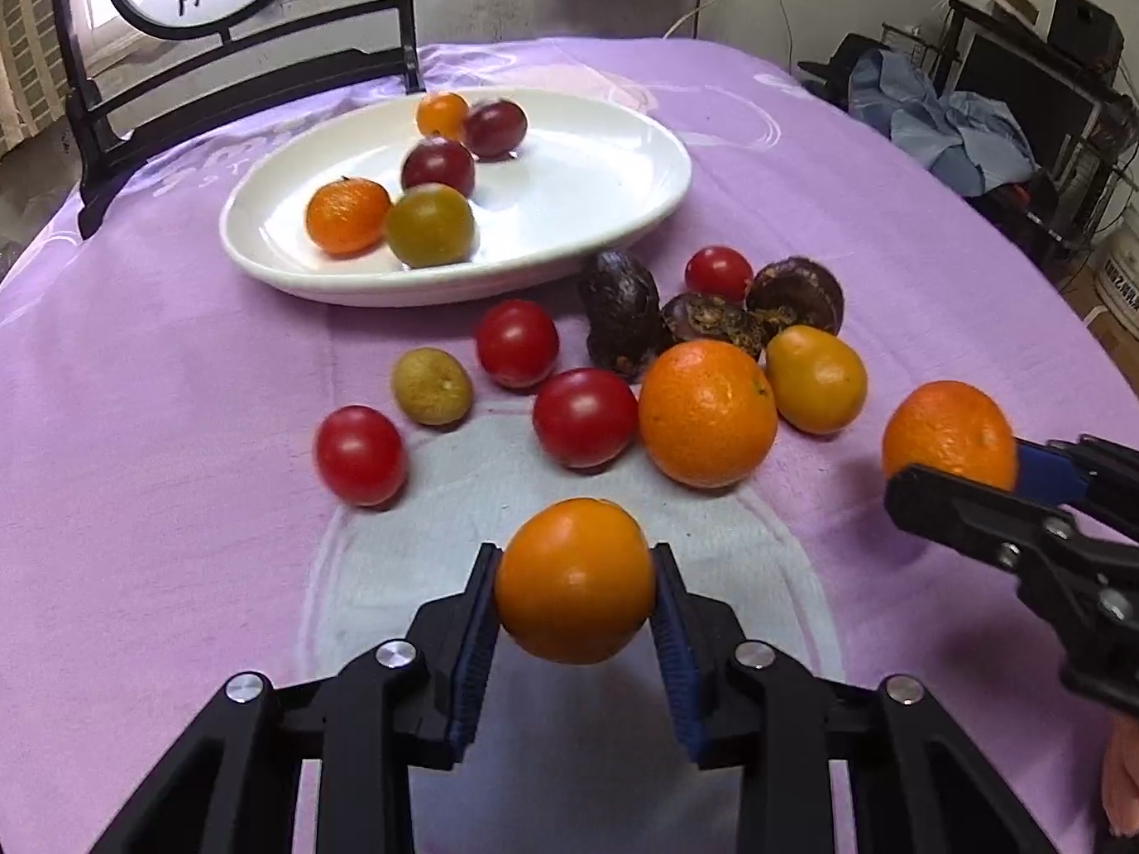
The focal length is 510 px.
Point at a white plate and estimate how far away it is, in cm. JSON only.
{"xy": [596, 171], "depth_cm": 27.7}
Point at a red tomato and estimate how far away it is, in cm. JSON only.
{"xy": [587, 410], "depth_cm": 15.0}
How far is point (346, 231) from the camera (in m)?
0.204
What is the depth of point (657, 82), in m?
0.390
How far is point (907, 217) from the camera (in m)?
0.287
